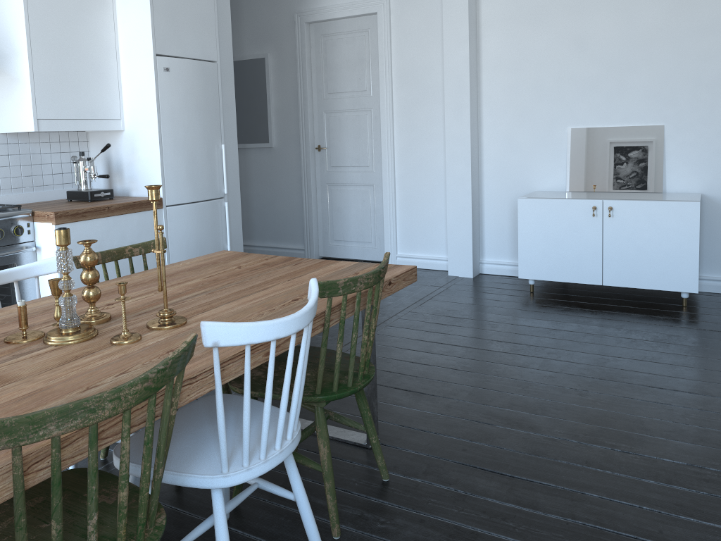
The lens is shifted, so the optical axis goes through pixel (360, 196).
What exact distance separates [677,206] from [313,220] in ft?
11.0

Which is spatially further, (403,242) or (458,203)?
(403,242)

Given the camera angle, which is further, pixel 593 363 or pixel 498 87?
pixel 498 87

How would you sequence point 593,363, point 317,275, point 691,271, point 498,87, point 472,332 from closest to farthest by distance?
point 317,275 → point 593,363 → point 472,332 → point 691,271 → point 498,87

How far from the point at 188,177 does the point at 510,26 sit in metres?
2.86

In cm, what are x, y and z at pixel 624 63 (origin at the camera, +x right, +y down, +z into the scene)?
(201, -101, 471)

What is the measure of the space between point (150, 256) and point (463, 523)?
2.73m

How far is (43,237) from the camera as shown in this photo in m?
3.49

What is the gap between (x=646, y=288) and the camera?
14.0 feet

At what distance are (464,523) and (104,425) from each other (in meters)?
1.28

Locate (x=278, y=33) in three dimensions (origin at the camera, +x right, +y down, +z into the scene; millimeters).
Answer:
(-825, -1640, 6239)

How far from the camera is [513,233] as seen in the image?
17.3 ft

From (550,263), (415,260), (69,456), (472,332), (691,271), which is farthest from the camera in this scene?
(415,260)

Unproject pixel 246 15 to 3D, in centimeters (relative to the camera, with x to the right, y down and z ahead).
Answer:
(-118, -188, 642)

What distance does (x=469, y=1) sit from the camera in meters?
5.07

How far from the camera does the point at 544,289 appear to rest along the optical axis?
481 centimetres

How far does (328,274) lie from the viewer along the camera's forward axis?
7.86 ft

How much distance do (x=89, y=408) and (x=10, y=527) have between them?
0.51 metres

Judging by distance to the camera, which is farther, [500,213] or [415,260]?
[415,260]

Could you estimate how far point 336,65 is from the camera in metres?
6.01

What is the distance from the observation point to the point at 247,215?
21.9 ft

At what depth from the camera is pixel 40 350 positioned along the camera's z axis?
1.63m

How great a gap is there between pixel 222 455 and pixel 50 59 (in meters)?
3.08
